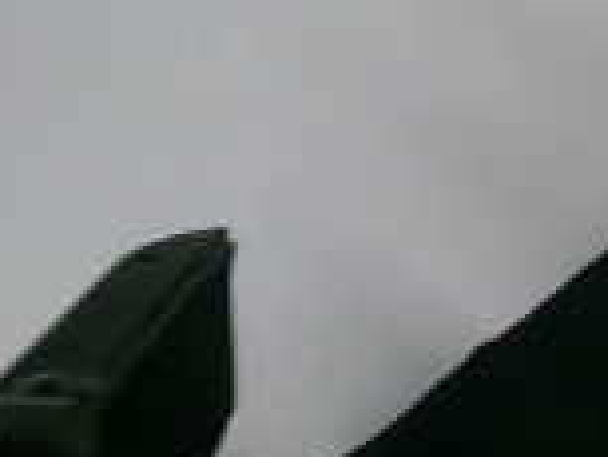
[INFO] sensor-to-surface at column 17, row 29 distance: 20.8cm
[INFO] the surface at column 244, row 85 camera range: 17.5cm
[INFO] the surface at column 451, row 212 camera distance: 14.4cm
